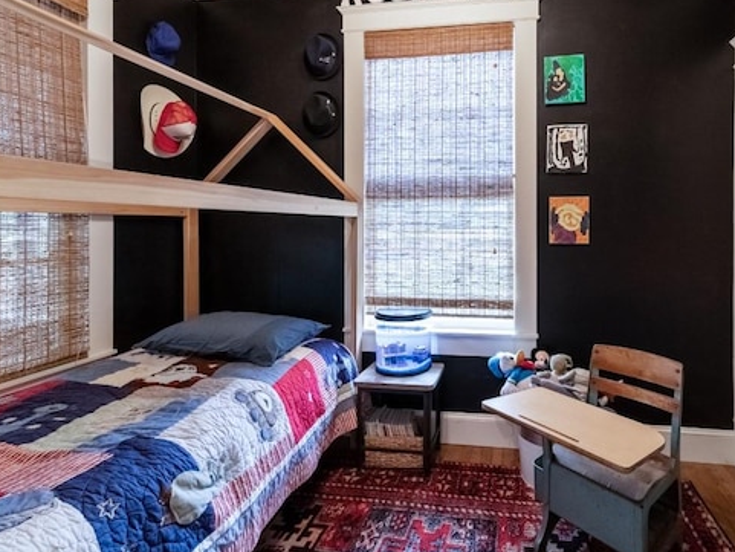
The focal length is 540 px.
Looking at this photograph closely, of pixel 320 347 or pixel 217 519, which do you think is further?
pixel 320 347

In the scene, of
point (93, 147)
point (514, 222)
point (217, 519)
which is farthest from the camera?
point (514, 222)

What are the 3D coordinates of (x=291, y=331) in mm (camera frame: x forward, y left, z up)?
(2642, 368, -264)

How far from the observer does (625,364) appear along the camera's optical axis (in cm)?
217

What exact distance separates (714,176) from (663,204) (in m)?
0.27

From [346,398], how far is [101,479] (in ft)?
4.86

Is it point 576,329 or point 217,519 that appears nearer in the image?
point 217,519

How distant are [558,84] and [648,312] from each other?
129 centimetres

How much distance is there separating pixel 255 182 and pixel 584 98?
192 cm

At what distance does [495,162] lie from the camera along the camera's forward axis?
9.68 ft

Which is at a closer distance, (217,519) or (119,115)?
(217,519)

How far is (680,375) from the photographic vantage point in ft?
6.46

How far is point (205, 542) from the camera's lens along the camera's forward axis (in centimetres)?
153

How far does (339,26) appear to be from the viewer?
10.1ft

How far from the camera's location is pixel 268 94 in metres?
3.24

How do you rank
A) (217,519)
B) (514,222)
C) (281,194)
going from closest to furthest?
(217,519) → (281,194) → (514,222)

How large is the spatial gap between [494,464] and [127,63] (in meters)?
2.76

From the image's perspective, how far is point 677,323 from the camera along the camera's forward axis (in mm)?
2807

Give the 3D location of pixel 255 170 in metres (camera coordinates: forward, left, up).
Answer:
(3.28, 0.68, 0.64)

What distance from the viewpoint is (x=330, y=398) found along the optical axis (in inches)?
102

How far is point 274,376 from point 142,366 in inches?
23.4

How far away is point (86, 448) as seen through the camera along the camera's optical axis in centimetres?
153

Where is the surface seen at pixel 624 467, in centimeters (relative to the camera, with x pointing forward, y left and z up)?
(152, -71, -53)
